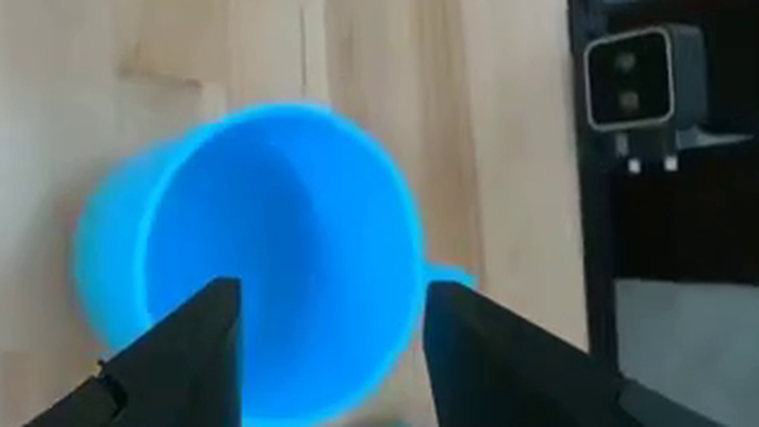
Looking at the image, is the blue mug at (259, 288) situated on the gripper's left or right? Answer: Left
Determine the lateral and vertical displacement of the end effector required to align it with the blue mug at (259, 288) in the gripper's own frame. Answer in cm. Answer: 1.3cm to the left, then 7.2cm down
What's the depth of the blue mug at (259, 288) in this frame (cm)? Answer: 26.9cm
